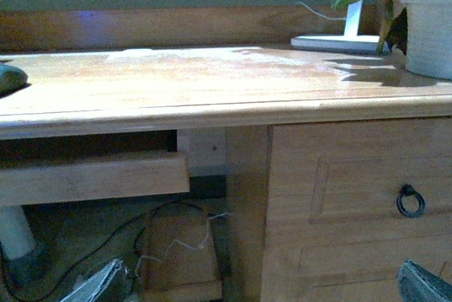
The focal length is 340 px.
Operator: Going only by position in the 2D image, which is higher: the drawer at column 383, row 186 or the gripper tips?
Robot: the drawer at column 383, row 186
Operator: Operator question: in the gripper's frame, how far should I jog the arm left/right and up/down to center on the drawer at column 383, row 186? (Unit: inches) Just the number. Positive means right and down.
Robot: [+7.8, +5.7]
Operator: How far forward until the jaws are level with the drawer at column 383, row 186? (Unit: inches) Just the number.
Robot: 13.0
